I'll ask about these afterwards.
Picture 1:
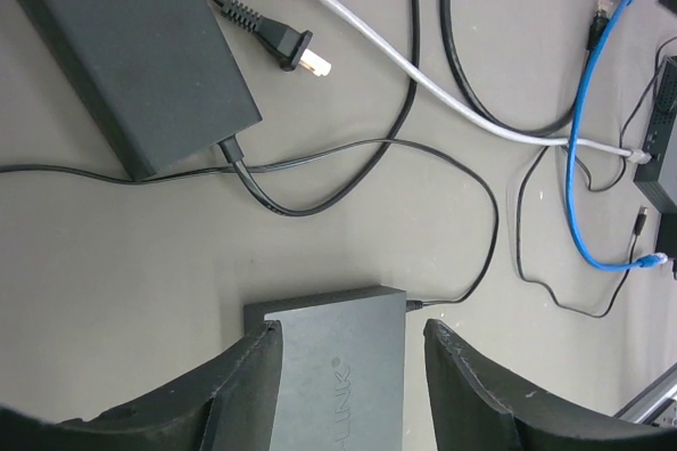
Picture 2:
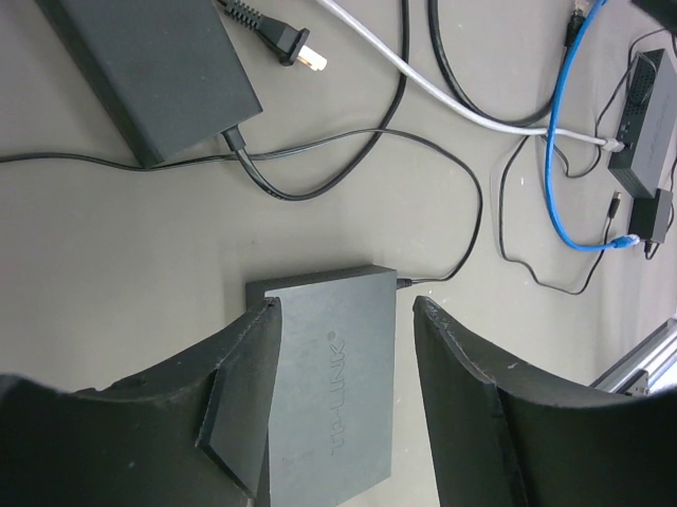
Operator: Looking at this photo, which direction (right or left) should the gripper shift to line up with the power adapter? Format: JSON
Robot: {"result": "left"}
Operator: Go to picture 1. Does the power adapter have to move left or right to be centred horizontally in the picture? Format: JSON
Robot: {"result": "right"}
